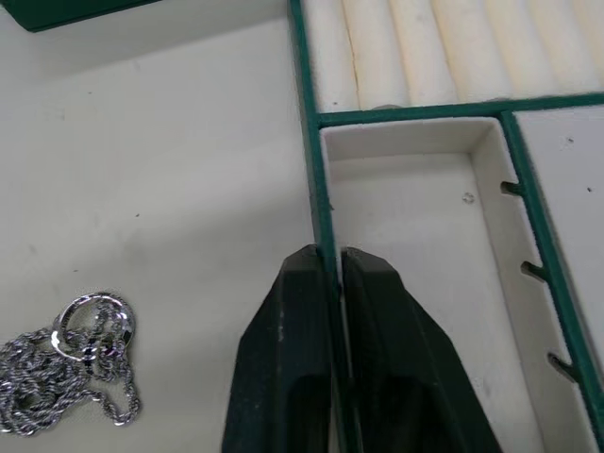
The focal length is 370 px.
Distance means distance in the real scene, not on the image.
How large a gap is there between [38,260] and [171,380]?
55 millimetres

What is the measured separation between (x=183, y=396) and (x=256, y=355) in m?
0.047

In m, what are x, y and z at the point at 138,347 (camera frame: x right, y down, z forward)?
(-0.046, 0.034, 0.103)

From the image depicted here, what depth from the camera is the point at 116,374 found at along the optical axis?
0.100 metres

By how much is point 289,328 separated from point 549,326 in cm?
6.7

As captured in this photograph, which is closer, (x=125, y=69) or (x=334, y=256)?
(x=334, y=256)

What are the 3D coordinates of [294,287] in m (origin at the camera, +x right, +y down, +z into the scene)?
(-0.001, 0.013, 0.076)

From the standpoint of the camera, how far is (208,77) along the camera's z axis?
130mm

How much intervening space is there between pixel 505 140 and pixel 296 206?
0.205 feet

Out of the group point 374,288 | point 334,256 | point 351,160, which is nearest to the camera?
point 374,288

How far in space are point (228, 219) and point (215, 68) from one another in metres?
0.058

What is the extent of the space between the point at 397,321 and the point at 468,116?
0.218ft

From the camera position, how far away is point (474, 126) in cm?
10.5

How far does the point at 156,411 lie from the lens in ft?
0.322

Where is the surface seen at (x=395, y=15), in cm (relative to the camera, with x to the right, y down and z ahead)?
(3.1, -6.9, 11.9)

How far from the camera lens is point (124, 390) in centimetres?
9.9

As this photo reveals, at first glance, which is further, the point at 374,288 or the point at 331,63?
the point at 331,63

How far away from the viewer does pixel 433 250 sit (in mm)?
107

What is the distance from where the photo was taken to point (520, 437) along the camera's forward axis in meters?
0.093

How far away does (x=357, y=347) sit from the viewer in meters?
0.078

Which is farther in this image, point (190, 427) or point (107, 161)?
point (107, 161)

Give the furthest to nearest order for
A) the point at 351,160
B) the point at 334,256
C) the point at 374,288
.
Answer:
1. the point at 351,160
2. the point at 334,256
3. the point at 374,288

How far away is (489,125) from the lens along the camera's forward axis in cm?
10.4
